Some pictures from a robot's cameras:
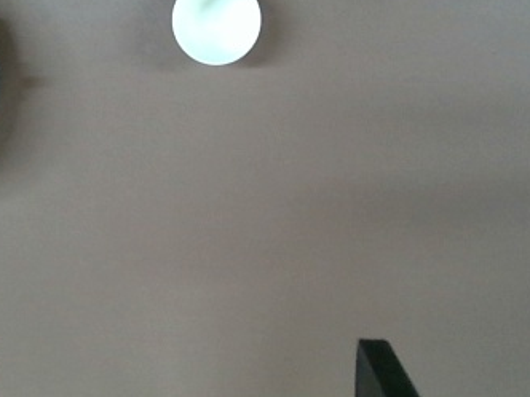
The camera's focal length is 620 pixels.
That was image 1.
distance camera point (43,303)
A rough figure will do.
68 cm

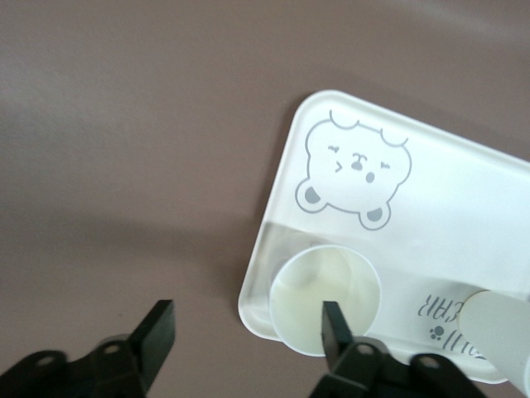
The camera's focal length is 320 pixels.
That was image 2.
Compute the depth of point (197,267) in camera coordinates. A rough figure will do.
28 cm

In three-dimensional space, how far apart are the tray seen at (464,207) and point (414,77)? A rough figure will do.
13 cm

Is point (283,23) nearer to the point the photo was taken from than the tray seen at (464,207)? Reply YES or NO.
YES

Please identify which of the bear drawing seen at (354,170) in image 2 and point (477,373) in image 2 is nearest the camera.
The bear drawing seen at (354,170) in image 2

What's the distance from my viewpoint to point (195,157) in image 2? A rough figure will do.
27 cm

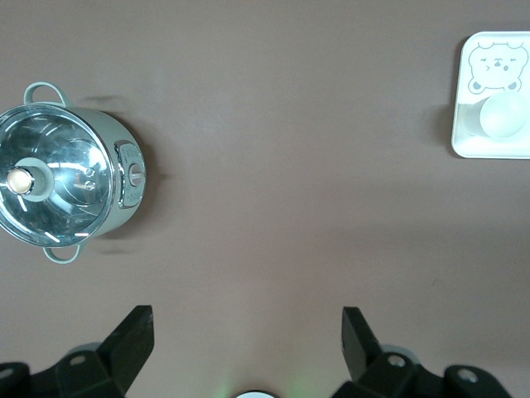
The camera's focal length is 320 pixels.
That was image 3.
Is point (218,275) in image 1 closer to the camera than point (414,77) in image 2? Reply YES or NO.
NO

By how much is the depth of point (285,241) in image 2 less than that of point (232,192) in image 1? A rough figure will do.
37 cm

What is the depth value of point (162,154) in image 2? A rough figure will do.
26 cm

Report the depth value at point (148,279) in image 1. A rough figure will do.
67 cm

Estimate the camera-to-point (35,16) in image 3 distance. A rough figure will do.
62 cm

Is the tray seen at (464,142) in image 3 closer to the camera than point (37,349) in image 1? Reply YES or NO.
YES

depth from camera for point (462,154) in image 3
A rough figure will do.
60 cm

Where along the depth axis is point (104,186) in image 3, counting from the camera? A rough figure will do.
57 cm

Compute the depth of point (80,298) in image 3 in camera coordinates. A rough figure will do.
71 cm

